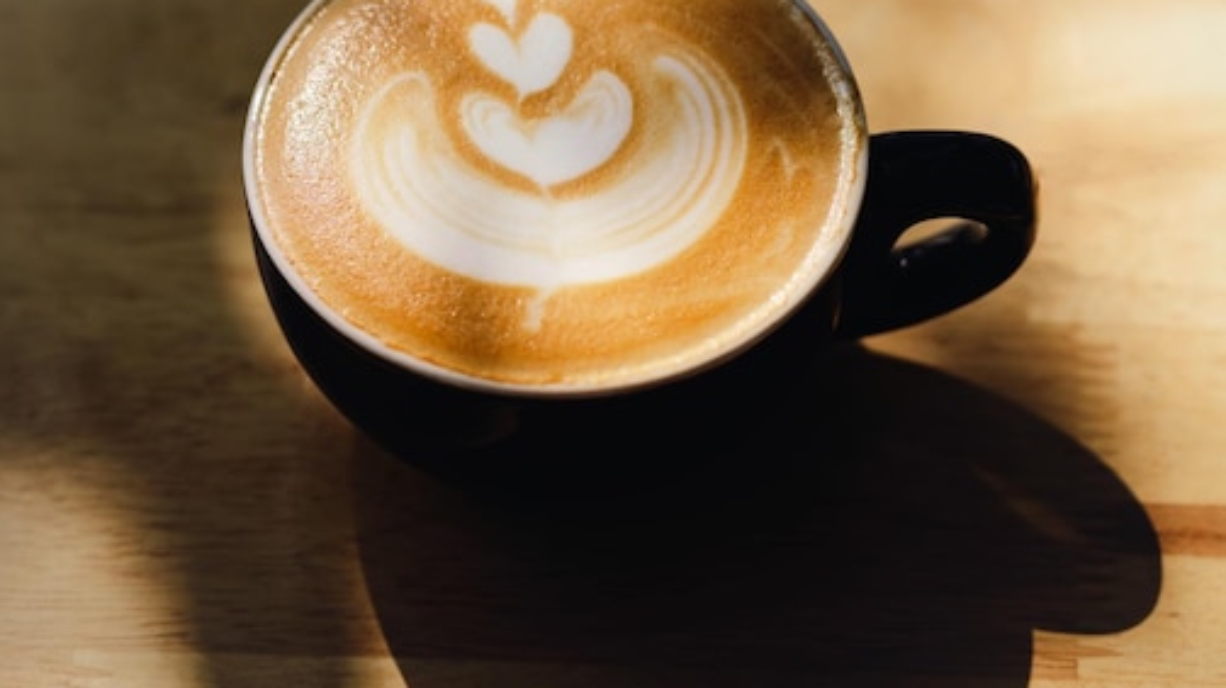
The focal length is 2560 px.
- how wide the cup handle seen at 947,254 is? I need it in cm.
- 2.7 centimetres
